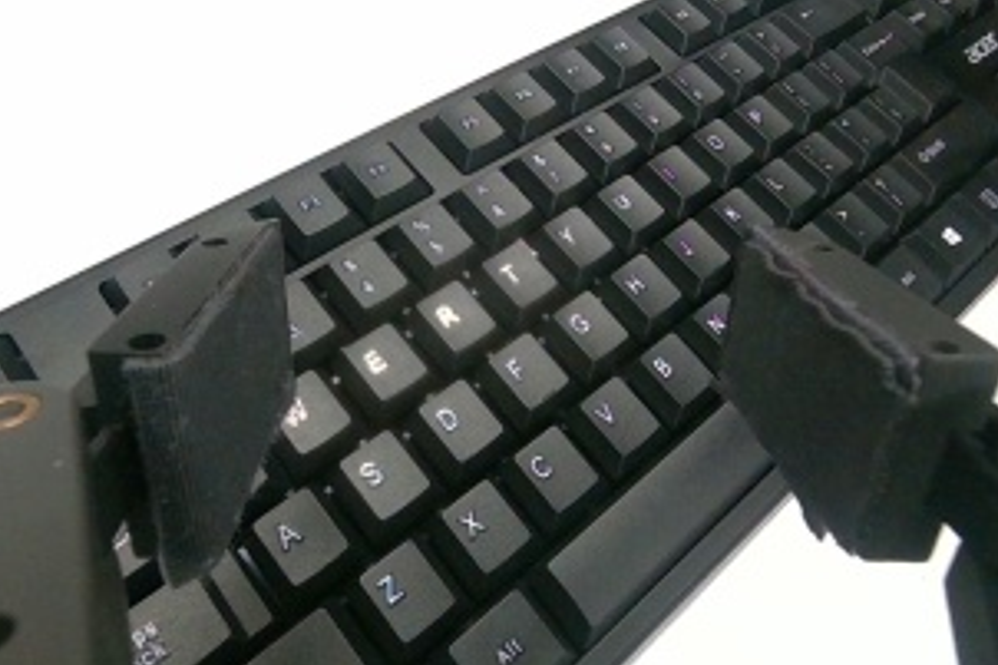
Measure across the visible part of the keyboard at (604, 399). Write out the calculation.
Actual size ≈ 13.2 cm
Opposite edges: (455, 92), (695, 586)
Size in the image = √((695 - 455)² + (586 - 92)²) = 549 px
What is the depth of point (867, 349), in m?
0.08
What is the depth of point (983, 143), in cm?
21.4
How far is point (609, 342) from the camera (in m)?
0.16
